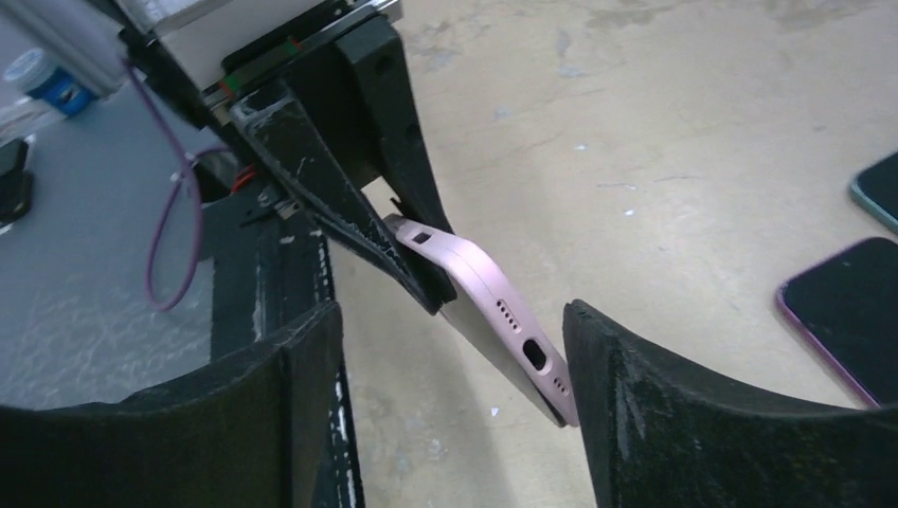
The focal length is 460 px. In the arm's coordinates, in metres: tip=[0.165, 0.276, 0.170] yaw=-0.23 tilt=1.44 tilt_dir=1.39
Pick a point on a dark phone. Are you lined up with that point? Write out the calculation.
Dark phone: at (840, 298)
Where the gripper would land if it went straight down: (539, 413)
Offset right in the picture ≈ 0.172 m
Offset up in the picture ≈ 0.045 m
Picture right, in the arm's axes = (cos(yaw), sin(yaw)) = (cos(-0.23), sin(-0.23)) = (0.974, -0.228)
Picture up, in the arm's axes = (-sin(yaw), cos(yaw)) = (0.228, 0.974)
Move = offset right · picture right + offset up · picture up = 0.172 · (0.974, -0.228) + 0.045 · (0.228, 0.974) = (0.178, 0.005) m
Goal = tip + move = (0.165, 0.276) + (0.178, 0.005) = (0.343, 0.281) m
Length of the move = √(0.178² + 0.005²) = 0.178 m
Lined up (within 0.02 m)? 0.178 ≥ 0.02, so no
